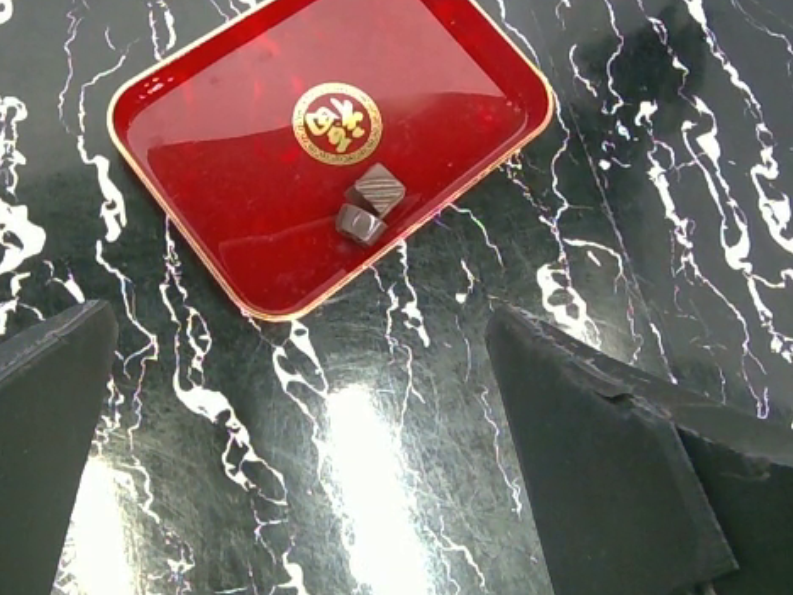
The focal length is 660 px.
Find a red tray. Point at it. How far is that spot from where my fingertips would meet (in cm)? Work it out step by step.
Where the fingertips would meet: pixel (302, 324), depth ~ 14.9 cm
Red tray: pixel (378, 41), depth ~ 42.7 cm
Ahead = object depth - fingertip depth = 42.7 - 14.9 = 27.8 cm
Right of the fingertips ~ 4.6 cm
Down from the fingertips ~ -14.7 cm
Straight-line distance = sqrt(ahead**2 + right**2 + down**2) = sqrt(27.8**2 + 4.6**2 + (-14.7)**2) = 31.8 cm
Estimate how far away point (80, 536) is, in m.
0.328
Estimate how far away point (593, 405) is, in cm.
10.0
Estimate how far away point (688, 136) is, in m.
0.439
